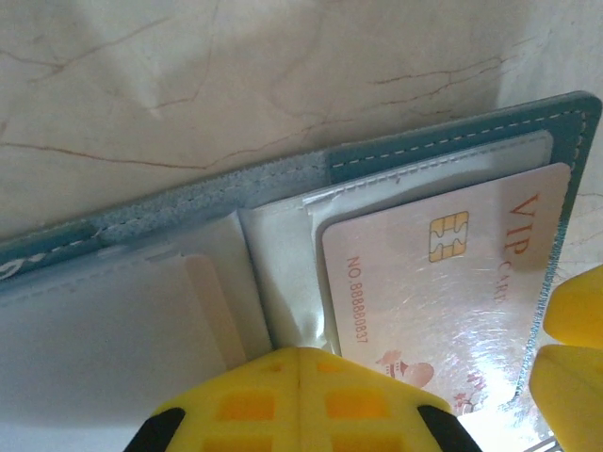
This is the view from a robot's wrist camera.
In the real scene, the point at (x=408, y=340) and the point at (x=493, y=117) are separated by 2.2 in, point to point.
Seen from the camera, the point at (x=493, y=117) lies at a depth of 2.9 in.
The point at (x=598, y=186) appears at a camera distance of 4.5 in.
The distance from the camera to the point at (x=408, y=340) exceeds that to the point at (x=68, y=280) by 1.3 in.
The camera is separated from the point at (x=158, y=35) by 2.2 in.
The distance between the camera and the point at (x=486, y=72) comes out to 3.1 in.
